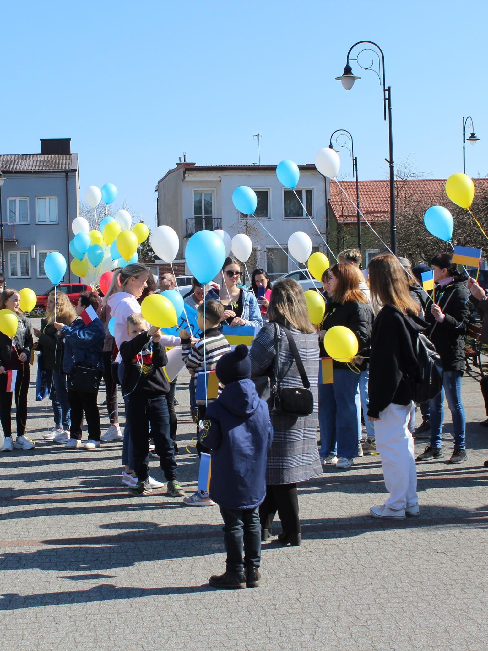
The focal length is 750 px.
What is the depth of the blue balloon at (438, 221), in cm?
715.6
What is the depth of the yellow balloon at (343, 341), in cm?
541.4
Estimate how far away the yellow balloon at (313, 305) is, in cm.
666.4
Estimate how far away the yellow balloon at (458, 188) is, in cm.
703.5
